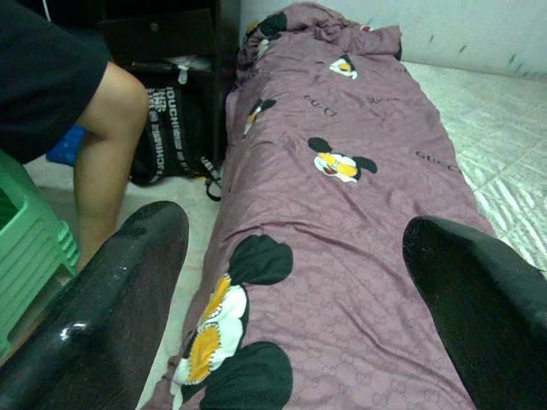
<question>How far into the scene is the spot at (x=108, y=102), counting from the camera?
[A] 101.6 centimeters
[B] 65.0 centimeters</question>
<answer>[B]</answer>
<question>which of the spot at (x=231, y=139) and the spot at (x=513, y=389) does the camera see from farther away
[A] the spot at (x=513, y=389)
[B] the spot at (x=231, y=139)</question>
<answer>[B]</answer>
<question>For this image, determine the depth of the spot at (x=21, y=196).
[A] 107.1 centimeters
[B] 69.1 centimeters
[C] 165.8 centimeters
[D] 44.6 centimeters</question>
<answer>[B]</answer>
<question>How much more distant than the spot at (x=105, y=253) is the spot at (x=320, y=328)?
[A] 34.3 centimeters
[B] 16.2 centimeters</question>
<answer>[A]</answer>
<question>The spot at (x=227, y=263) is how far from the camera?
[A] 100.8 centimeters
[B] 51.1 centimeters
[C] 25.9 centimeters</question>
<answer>[B]</answer>
